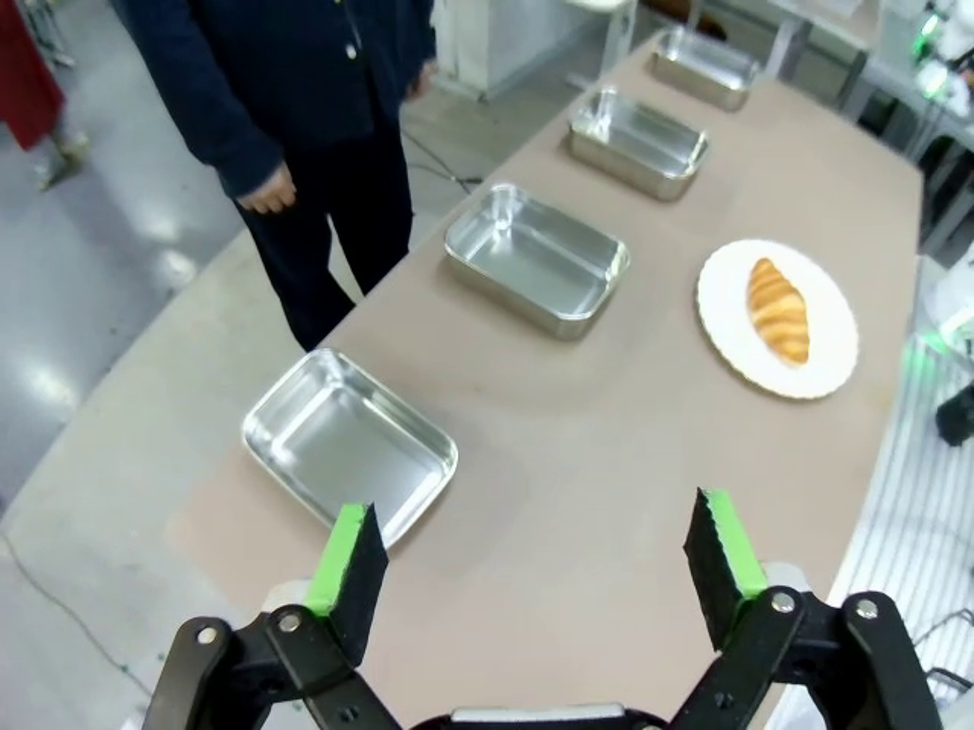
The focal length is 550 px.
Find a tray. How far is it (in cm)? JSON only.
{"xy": [337, 437], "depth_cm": 51.9}
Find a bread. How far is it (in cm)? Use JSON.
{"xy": [776, 304], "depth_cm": 57.9}
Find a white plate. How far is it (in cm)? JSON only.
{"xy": [722, 285], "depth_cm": 61.7}
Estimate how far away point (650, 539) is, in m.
0.493
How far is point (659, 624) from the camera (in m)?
0.455
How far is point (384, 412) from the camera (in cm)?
52.3
